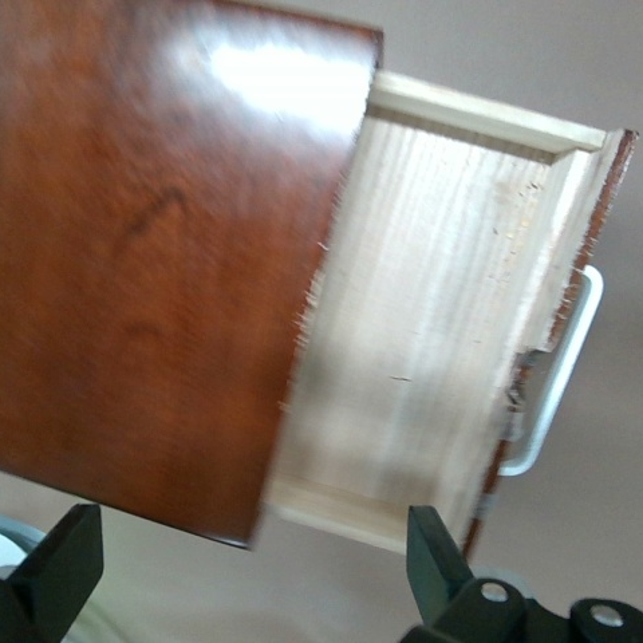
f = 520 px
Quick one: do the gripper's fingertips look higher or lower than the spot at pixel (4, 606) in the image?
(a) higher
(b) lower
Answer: (a) higher
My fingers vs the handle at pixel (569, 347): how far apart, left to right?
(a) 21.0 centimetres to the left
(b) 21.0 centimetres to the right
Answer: (b) 21.0 centimetres to the right
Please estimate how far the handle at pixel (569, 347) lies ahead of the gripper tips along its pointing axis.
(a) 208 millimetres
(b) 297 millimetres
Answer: (a) 208 millimetres
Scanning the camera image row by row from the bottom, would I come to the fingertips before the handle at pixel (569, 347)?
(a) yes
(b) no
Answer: (a) yes
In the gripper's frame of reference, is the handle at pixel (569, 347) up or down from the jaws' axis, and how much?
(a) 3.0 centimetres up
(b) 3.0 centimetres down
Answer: (a) 3.0 centimetres up
